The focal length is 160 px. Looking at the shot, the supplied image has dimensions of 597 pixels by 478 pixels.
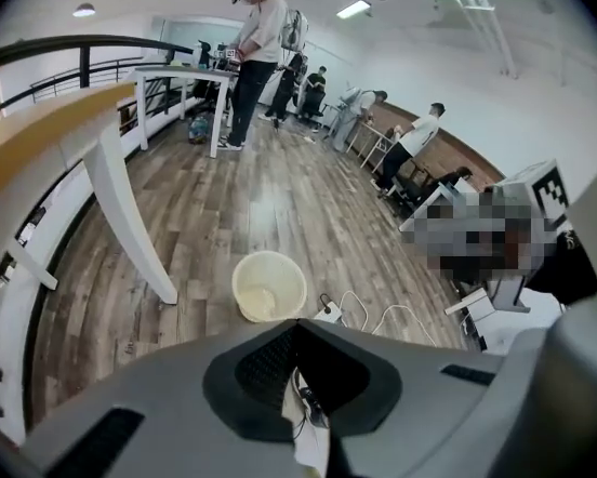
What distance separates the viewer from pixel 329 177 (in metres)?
2.02

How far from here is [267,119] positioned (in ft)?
9.55

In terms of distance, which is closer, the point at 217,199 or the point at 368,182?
the point at 217,199

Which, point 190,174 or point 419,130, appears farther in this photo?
point 419,130

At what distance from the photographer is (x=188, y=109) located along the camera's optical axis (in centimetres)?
185.1

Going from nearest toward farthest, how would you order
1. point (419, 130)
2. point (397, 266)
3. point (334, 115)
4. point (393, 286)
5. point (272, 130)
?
point (393, 286), point (397, 266), point (419, 130), point (272, 130), point (334, 115)

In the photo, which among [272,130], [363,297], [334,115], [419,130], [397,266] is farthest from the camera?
[334,115]

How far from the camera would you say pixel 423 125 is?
1650mm

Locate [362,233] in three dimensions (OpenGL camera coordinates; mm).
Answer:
(614, 58, -1496)

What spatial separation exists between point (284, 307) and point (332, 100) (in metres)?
5.02

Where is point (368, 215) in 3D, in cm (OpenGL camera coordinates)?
(79.6, 26.7, -177.3)

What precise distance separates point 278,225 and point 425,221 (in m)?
2.35

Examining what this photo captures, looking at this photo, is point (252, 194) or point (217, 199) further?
point (252, 194)

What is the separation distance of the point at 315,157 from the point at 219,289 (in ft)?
7.58

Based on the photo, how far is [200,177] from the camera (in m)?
1.10

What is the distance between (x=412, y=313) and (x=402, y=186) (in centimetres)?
175.7

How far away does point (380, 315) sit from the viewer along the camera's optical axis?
96.6cm

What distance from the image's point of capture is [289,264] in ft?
2.13

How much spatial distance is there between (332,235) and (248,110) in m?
1.41

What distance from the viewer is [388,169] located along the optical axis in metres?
2.22

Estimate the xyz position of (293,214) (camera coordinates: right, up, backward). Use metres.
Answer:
(-0.038, 0.190, -1.252)

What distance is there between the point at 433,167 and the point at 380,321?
262.0 centimetres

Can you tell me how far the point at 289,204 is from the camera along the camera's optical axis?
4.299ft
